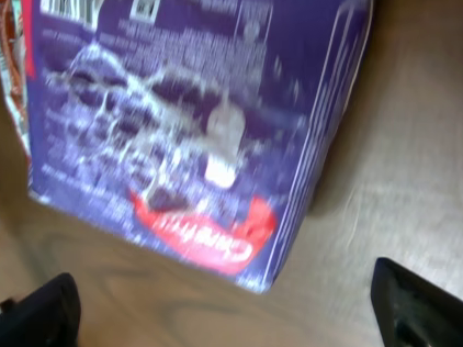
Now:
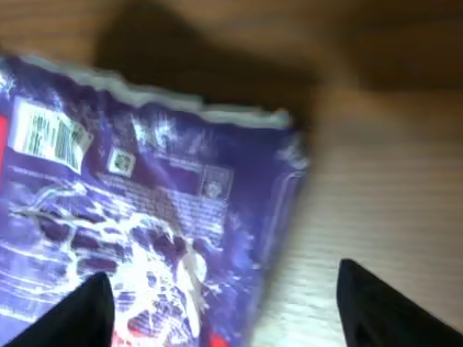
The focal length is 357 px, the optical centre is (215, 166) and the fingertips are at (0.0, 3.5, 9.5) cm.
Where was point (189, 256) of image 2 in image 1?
[223, 110]
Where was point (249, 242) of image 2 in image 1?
[294, 89]
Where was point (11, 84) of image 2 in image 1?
out of view
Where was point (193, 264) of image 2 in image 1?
[228, 117]
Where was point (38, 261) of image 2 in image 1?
[79, 128]
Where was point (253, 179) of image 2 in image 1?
[301, 13]
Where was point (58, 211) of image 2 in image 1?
[89, 74]
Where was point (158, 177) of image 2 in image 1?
[187, 20]
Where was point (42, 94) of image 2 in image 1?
out of view
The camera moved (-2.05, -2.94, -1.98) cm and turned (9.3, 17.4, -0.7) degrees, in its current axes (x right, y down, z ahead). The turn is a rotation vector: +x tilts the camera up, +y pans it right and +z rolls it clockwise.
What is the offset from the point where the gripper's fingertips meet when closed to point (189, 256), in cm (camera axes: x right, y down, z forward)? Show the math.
In image 1: (223, 110)
Lens distortion: small
Without the rotation = (223, 110) rotated by (-9.3, -17.4, 0.7) degrees = (113, 167)
Parallax in y = 167 - 256 = -89 px
Pixels from centre = 167 - 166 = 1 px
Depth = (focal length * move down - pixels from centre * move ahead) / parallax = (357 * (-2.94) - 1 * (-1.98)) / (-89) = (-1049.58 - (-1.98)) / (-89) = -1047.6 / (-89) = 11.8 cm
Right of the camera = (x - centre x) * depth / focal length = (189 - 215) * 11.8 / 357 = -0.9 cm
Down from the camera = (y - centre y) * depth / focal length = (256 - 166) * 11.8 / 357 = 3.0 cm
From the fingertips = (right, down, depth) - fingertips = (-0.9, 3.0, 11.8) - (0.0, 3.5, 9.5) = (-0.9, -0.5, 2.3) cm
Between the fingers? no
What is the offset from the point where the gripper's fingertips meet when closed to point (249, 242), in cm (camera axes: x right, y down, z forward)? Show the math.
In image 1: (294, 89)
Lens distortion: small
Without the rotation = (294, 89) rotated by (-9.3, -17.4, 0.7) degrees = (184, 150)
Parallax in y = 150 - 242 = -92 px
Pixels from centre = 150 - 166 = -16 px
Depth = (focal length * move down - pixels from centre * move ahead) / parallax = (357 * (-2.94) - (-16) * (-1.98)) / (-92) = (-1049.58 - 31.68) / (-92) = -1081.26 / (-92) = 11.8 cm
Right of the camera = (x - centre x) * depth / focal length = (249 - 215) * 11.8 / 357 = 1.1 cm
Down from the camera = (y - centre y) * depth / focal length = (242 - 166) * 11.8 / 357 = 2.5 cm
From the fingertips = (right, down, depth) - fingertips = (1.1, 2.5, 11.8) - (0.0, 3.5, 9.5) = (1.1, -1.0, 2.3) cm
Between the fingers? no
